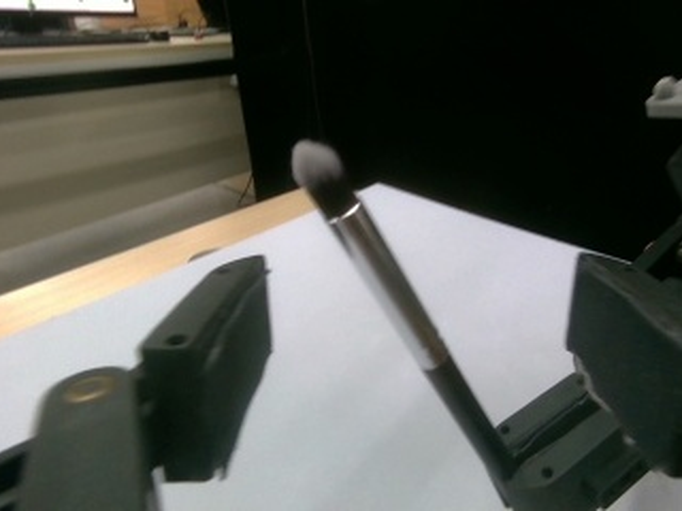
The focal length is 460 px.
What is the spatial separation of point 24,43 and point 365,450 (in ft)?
4.935

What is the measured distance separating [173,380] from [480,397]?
0.268 m

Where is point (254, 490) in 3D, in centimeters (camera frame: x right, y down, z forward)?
(-4.4, 12.2, 24.3)

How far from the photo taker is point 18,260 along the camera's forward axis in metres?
1.475

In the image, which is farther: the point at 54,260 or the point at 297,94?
the point at 54,260

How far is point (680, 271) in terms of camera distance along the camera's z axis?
14.7cm

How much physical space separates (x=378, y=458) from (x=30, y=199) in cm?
143.2

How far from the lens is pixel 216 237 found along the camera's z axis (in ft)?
1.755

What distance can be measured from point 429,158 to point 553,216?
1.170 feet

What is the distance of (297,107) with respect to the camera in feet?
4.610

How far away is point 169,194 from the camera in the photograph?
1.677 m

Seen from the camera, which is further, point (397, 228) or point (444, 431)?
point (397, 228)

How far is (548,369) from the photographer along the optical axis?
314 millimetres

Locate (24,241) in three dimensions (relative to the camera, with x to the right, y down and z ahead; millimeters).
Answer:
(-894, -39, 1376)

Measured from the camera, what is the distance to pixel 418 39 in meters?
1.091

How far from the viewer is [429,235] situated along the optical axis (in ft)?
1.620

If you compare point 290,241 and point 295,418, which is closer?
point 295,418

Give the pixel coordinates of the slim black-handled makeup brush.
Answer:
(382, 288)
